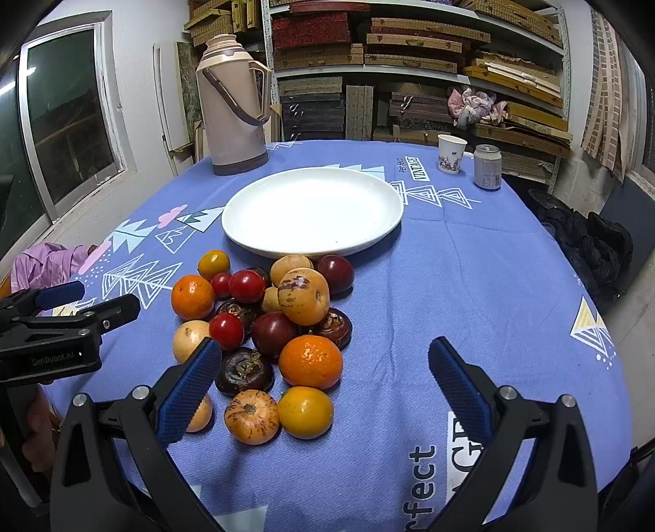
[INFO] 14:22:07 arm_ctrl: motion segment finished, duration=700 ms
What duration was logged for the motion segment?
700 ms
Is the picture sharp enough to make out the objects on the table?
Yes, it's clear and well lit
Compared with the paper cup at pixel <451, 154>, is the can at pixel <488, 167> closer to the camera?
Yes.
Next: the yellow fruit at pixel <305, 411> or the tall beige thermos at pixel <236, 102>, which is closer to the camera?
The yellow fruit.
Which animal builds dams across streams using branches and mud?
The beaver
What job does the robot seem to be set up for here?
It seems to be about to move fruit from the pile onto the plate.
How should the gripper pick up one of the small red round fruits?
Gently, so it doesn't get squashed
